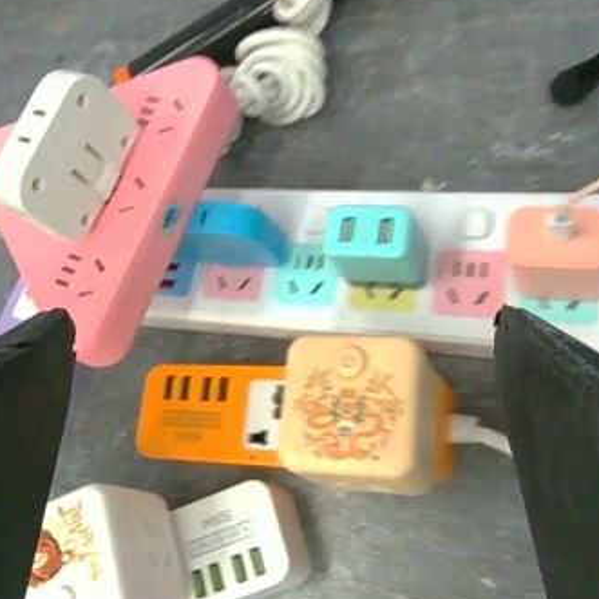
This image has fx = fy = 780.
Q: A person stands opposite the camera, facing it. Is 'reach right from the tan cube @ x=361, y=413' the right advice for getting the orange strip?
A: yes
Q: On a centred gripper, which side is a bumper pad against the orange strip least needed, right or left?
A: right
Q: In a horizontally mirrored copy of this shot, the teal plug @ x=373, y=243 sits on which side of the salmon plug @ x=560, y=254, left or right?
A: right
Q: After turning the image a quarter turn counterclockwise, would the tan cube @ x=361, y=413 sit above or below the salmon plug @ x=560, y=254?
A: below
